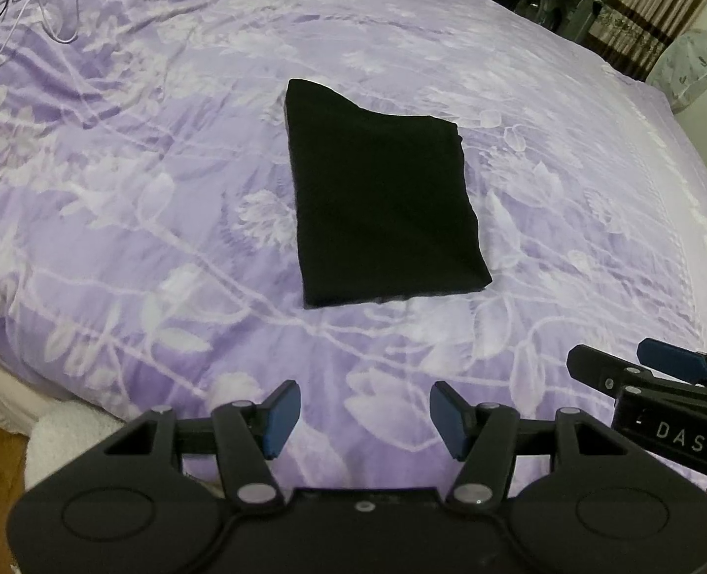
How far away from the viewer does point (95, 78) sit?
0.364 meters

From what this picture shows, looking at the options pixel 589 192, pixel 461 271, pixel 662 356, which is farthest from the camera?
pixel 589 192

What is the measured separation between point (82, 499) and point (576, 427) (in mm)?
116

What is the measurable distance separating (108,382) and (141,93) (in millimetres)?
405

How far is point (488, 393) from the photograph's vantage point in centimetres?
28.0

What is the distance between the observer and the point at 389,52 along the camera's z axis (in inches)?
22.95

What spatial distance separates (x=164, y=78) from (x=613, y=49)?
2.328 m

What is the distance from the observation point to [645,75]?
56.15 inches

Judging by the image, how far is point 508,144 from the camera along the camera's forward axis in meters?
0.486

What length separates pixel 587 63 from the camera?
39.03 inches

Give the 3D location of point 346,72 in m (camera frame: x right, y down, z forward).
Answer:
(-0.014, -0.345, 0.520)

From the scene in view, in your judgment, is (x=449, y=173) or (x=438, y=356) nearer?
(x=438, y=356)

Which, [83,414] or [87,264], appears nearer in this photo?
[83,414]

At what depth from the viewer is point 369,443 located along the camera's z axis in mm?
246

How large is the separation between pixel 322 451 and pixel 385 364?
0.086 meters

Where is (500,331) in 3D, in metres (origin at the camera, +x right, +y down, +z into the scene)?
(0.133, 0.040, 0.314)

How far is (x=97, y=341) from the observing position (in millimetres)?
222

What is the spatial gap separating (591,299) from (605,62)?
4.864 ft

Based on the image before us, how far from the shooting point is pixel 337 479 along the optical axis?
226 millimetres

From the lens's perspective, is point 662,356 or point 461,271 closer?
point 662,356

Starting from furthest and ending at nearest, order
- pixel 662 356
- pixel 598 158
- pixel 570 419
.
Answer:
pixel 598 158 > pixel 662 356 > pixel 570 419

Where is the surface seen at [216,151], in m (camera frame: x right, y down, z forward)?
(-0.158, -0.156, 0.383)

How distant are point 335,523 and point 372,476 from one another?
0.668 feet
